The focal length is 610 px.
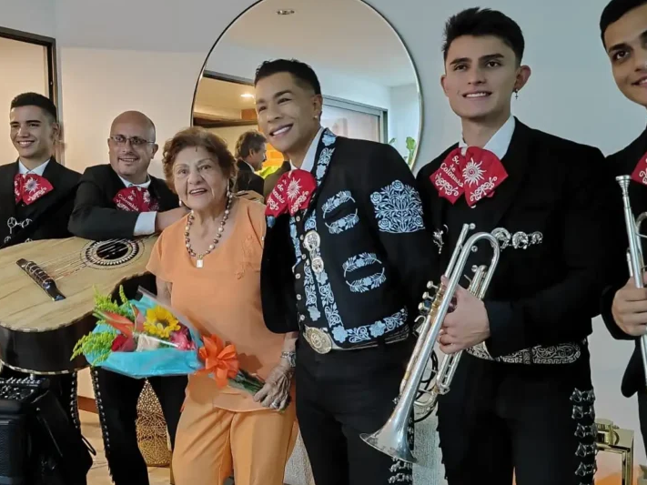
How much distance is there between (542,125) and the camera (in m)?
2.41

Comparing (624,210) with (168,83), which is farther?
(168,83)

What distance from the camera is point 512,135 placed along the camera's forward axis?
1431 mm

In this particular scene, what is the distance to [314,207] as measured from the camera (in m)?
1.56

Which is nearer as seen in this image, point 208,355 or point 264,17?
point 208,355

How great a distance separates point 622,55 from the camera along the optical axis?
1394 millimetres

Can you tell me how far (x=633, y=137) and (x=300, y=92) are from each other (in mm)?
1294

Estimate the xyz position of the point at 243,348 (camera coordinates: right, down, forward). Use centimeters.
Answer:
(-23, 30, 172)

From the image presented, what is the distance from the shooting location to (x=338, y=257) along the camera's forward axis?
1512 mm

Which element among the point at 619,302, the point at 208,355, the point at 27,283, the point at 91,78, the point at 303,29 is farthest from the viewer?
the point at 91,78

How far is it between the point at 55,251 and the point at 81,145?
1.53 m

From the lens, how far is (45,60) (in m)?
3.61

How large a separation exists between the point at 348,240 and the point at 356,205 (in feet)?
0.30

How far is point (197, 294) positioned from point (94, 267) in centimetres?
63

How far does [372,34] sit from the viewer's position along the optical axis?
2697mm

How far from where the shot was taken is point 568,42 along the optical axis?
2333mm

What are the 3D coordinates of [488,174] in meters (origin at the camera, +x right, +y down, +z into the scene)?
(0.36, -0.15, 1.39)

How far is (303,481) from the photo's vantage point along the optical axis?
2.67 meters

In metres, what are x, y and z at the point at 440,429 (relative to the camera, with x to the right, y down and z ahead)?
(0.27, 0.44, 1.47)

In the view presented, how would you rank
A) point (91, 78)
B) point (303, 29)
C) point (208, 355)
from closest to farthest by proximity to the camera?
point (208, 355) → point (303, 29) → point (91, 78)

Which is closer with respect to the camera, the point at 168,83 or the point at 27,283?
the point at 27,283

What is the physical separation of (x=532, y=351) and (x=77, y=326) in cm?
132

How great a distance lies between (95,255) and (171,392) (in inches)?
23.1
